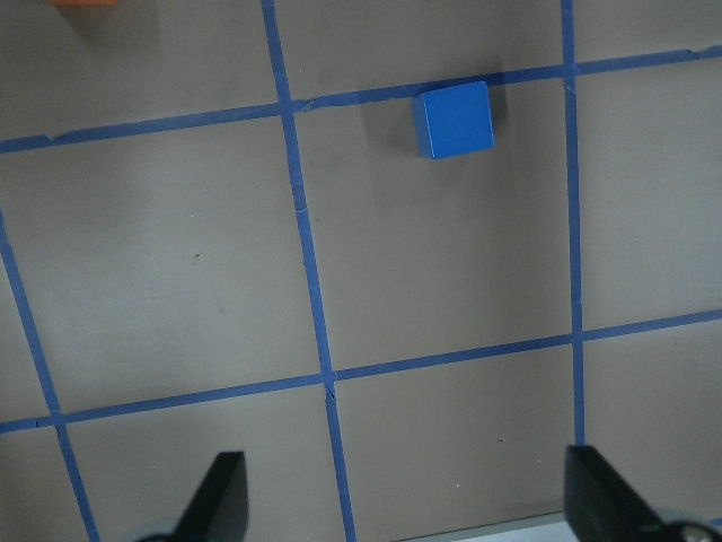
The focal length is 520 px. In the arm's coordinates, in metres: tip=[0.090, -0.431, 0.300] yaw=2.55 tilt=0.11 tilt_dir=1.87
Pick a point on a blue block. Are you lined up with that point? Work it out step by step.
Blue block: at (452, 115)
Spot straight below the gripper: (349, 278)
Error right in the image ≈ 0.079 m
Error up in the image ≈ 0.131 m
Image right, in the arm's axes = (cos(yaw), sin(yaw)) = (cos(2.55), sin(2.55)) = (-0.830, 0.558)
Image up, in the arm's axes = (-sin(yaw), cos(yaw)) = (-0.558, -0.830)
Move = error right × image right + error up × image up = 0.079 × (-0.830, 0.558) + 0.131 × (-0.558, -0.830) = (-0.139, -0.065) m
Goal = tip + move = (0.090, -0.431) + (-0.139, -0.065) = (-0.049, -0.496) m
Distance to move = √((-0.139)² + (-0.065)²) = 0.153 m
Lined up (within 0.02 m)? 0.153 ≥ 0.02, so no
